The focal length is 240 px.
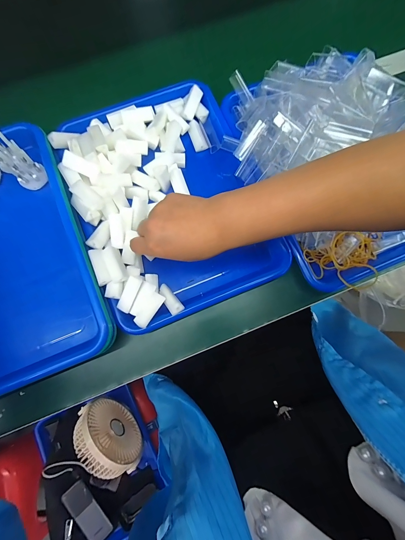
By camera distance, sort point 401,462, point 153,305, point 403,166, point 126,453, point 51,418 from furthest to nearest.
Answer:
point 51,418
point 126,453
point 153,305
point 403,166
point 401,462

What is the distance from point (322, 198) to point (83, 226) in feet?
0.96

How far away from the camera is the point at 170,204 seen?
0.820 feet

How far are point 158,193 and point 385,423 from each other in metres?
0.35

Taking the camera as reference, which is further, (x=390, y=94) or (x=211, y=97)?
(x=211, y=97)

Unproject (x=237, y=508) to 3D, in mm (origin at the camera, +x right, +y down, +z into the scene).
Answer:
(26, 179, 176)

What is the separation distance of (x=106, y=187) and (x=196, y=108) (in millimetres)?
191

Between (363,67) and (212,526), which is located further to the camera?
(363,67)

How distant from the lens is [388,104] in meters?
0.32

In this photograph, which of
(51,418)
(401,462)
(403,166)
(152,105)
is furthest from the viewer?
(51,418)

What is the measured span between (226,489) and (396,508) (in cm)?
11.3

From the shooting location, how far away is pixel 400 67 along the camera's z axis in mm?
445

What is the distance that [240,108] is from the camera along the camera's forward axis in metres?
0.36

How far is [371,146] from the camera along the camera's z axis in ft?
0.62

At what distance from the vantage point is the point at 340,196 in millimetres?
201

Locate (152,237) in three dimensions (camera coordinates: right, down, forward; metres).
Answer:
(-0.053, -0.034, 0.250)

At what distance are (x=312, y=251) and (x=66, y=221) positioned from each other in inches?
13.22

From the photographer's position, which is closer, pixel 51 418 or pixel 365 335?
pixel 365 335

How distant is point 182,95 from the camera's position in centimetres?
37.4

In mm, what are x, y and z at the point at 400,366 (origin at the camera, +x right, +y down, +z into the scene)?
(183, 89, 224)

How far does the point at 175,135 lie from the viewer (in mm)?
359

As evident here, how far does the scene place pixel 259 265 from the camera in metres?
0.34

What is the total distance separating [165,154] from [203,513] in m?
0.40
